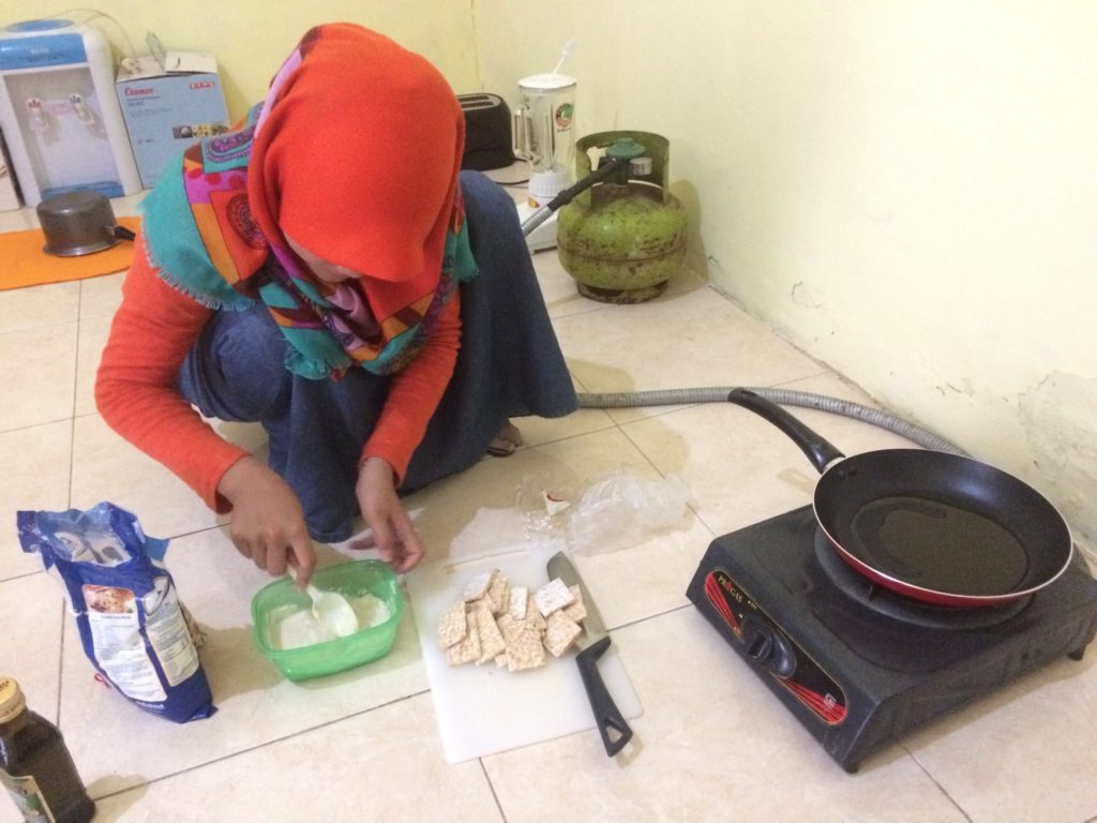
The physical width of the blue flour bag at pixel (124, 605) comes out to 0.11 m.
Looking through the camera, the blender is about 2.34 m away.
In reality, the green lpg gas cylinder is 0.22 m wide.
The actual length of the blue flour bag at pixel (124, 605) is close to 0.26 m.
